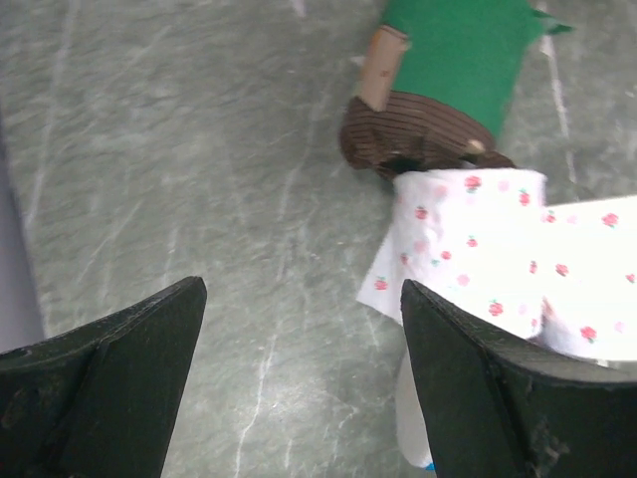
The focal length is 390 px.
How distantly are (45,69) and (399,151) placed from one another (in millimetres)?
317

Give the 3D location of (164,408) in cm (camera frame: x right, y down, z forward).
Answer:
(-4.6, 5.0, 11.6)

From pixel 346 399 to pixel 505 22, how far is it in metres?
0.33

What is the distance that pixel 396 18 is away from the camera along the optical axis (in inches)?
10.77

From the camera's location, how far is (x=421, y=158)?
0.28 meters

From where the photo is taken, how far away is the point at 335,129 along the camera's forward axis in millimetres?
353

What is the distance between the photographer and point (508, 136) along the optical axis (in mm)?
361

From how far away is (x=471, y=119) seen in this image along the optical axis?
258mm

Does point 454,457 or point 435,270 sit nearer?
point 454,457

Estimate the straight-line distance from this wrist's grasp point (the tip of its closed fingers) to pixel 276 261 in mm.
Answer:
207

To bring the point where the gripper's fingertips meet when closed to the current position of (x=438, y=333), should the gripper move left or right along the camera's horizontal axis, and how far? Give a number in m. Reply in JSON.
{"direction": "right", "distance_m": 0.031}

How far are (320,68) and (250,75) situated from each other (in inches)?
2.52

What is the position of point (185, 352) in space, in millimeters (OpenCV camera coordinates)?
(-45, 38, 134)

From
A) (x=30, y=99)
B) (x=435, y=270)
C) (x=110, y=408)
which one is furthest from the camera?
(x=30, y=99)

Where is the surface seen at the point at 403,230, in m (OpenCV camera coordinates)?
(0.065, -0.008, 0.294)

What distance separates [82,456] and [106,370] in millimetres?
17

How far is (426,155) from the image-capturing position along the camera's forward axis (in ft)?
0.90

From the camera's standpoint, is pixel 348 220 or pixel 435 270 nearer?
pixel 435 270

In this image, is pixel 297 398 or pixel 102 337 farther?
pixel 297 398

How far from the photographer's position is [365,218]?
35.6 centimetres

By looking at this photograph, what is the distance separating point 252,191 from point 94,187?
14.0 centimetres

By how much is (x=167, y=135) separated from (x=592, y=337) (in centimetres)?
37.1

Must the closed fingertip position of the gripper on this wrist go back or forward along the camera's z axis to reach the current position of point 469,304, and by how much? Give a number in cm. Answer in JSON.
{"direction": "forward", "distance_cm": 10.8}

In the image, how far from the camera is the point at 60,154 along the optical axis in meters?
0.34

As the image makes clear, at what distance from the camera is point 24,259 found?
1.125ft

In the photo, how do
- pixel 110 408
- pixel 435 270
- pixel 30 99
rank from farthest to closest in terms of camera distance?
1. pixel 30 99
2. pixel 435 270
3. pixel 110 408

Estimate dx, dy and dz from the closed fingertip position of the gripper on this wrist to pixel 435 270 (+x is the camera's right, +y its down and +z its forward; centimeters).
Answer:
(8.0, 0.1, 11.9)
